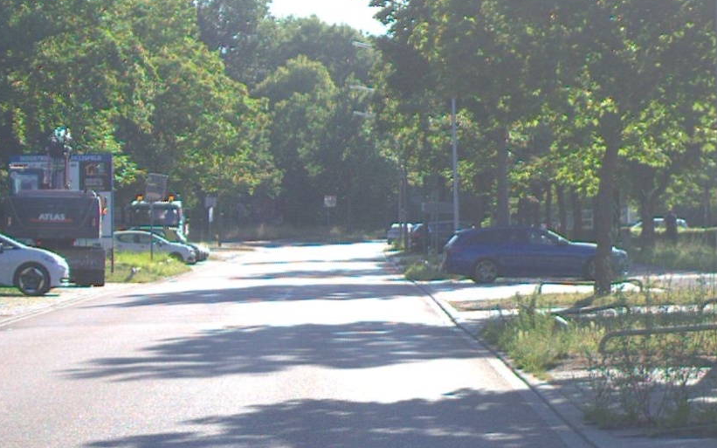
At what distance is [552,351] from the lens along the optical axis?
30983 mm

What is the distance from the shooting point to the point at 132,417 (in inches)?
875

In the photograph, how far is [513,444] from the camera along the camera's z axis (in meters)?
20.3

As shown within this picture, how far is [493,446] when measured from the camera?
20.0m

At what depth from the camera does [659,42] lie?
114ft

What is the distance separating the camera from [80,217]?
77.8 metres

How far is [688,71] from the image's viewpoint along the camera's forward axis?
109ft

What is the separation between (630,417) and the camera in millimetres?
21522

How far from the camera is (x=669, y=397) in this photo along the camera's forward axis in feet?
70.1
